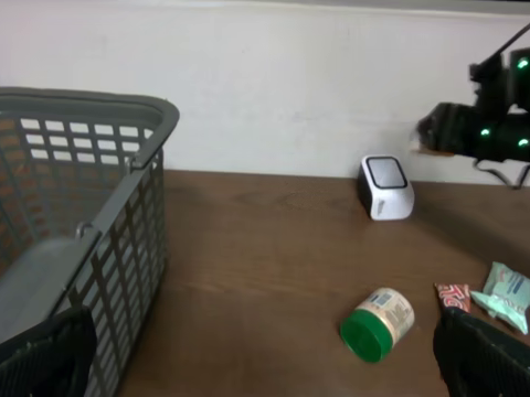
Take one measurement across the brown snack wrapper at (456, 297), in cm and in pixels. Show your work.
Physical size ≈ 4.8 cm
Endpoints: (438, 297), (469, 298)
Size in pixels = sqrt((469 - 438)^2 + (298 - 297)^2) = 31 px
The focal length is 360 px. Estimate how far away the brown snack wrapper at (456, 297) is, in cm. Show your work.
Depth = focal length * physical size / size in pixels = 360 * 4.8 / 31 = 55.7 cm
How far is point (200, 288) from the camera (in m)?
0.568
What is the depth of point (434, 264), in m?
0.624
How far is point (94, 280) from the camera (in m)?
0.299
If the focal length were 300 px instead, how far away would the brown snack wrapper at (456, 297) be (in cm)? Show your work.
Depth = focal length * physical size / size in pixels = 300 * 4.8 / 31 = 46.5 cm
